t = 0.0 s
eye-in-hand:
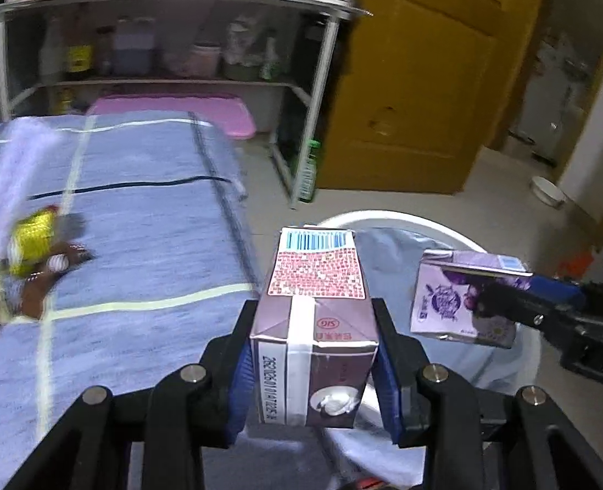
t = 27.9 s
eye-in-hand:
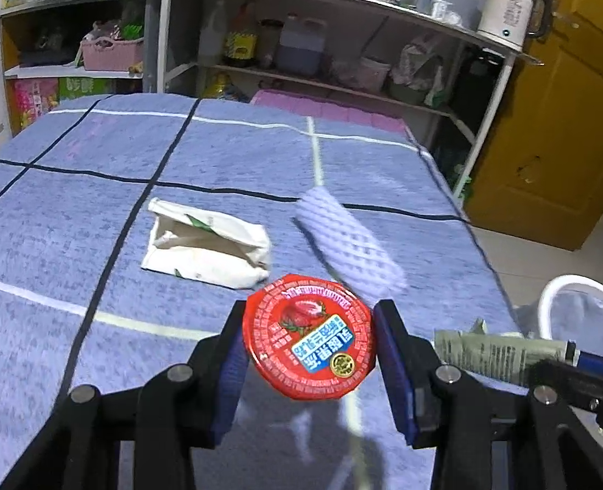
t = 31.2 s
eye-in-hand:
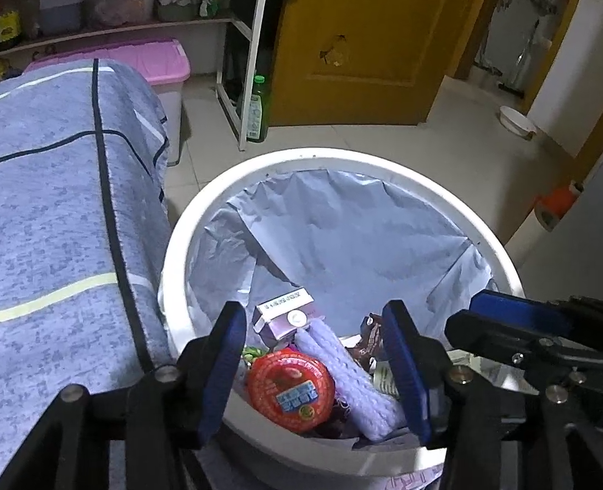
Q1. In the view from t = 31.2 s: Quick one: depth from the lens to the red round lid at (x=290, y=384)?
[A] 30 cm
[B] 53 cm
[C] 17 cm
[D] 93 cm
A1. C

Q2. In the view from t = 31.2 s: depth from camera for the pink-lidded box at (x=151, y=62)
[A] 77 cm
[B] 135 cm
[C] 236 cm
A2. A

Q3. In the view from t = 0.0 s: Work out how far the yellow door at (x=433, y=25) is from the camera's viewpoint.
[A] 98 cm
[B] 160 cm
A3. A

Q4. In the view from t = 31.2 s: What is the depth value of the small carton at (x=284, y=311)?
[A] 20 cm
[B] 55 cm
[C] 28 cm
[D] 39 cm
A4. C

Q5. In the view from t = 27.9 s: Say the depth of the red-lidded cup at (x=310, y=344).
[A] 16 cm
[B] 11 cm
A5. B

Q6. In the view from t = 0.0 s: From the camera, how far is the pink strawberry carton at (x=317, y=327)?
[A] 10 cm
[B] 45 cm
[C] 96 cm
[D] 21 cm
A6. A

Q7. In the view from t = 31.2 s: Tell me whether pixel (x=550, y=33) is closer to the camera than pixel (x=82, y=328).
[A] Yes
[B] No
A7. B

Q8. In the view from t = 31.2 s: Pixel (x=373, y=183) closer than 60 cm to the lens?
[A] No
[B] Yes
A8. B

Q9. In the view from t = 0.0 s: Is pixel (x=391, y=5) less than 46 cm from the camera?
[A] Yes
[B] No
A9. B

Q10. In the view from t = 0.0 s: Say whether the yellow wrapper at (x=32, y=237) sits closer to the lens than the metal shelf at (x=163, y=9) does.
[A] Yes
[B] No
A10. A

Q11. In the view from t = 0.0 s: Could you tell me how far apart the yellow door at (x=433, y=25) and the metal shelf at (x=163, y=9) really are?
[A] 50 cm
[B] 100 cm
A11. B

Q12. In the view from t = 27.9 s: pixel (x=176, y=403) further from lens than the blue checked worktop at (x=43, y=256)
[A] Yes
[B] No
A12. B

